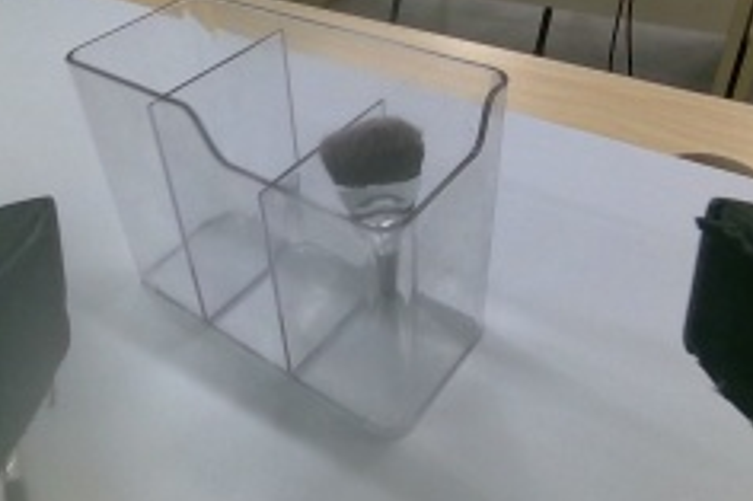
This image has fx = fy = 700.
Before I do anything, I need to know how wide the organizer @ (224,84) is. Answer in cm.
13.2
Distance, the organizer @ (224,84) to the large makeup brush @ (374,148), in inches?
2.0
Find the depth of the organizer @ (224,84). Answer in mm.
221
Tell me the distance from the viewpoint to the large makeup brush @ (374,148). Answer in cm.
21.8
